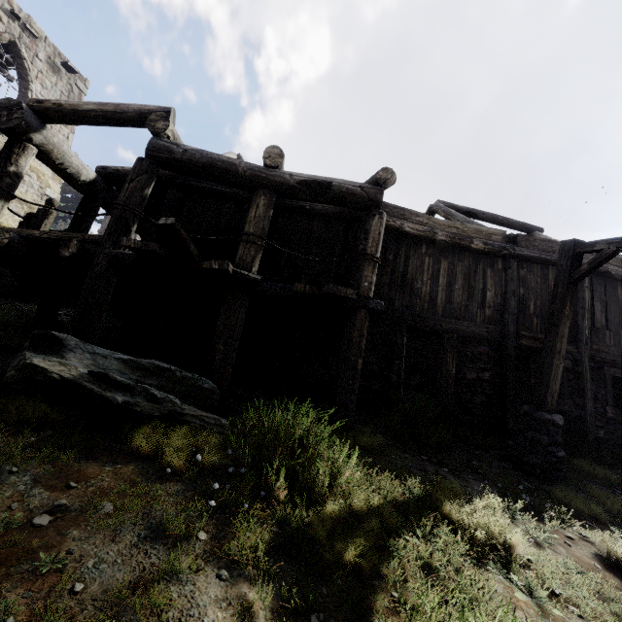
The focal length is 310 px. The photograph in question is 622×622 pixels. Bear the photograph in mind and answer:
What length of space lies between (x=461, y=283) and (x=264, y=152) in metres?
6.25

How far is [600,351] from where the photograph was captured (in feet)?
29.8

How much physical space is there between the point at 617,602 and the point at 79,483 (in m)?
4.94

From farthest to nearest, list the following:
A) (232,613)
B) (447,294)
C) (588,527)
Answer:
(447,294)
(588,527)
(232,613)

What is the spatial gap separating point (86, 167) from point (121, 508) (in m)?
7.89

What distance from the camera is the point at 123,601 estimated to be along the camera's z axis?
1.81m

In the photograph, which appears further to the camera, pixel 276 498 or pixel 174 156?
pixel 174 156

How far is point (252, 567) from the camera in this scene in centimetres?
229

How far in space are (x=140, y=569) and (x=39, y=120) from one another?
7475 mm

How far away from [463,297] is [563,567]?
6.36m

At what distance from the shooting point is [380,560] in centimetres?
255

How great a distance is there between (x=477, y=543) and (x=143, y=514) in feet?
10.7

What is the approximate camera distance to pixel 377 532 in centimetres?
286

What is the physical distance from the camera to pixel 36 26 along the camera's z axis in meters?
12.2

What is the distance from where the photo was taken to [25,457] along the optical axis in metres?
2.72

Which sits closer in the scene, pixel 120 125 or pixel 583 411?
pixel 120 125

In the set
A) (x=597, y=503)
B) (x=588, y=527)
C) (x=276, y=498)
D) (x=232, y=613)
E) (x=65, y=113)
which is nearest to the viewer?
(x=232, y=613)

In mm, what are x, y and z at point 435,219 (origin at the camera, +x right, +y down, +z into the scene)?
(3580, -2632, 8914)

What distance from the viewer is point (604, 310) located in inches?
367

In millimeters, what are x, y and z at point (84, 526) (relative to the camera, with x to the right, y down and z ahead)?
(-1638, 1553, 2244)

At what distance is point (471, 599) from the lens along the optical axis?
8.27ft

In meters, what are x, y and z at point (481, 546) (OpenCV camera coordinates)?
(1.75, 2.42, 3.19)

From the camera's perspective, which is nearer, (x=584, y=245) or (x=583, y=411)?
(x=584, y=245)
